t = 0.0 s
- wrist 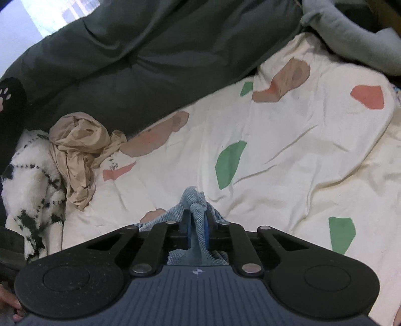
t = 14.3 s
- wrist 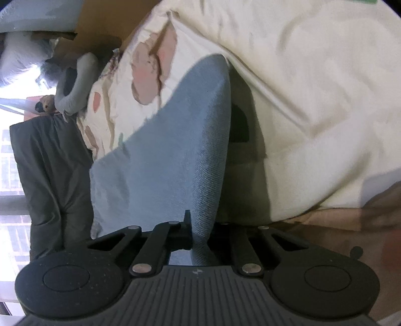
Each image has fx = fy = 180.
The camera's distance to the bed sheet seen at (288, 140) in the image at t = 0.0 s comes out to 0.270 m.
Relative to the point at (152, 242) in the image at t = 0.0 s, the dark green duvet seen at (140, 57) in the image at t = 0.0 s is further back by 0.311 m.
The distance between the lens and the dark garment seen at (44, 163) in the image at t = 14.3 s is 0.640 m.
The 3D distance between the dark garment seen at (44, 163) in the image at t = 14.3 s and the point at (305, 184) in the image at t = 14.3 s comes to 0.934 m.
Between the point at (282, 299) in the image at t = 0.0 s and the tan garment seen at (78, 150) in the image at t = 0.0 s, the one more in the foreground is the point at (282, 299) in the image at t = 0.0 s.
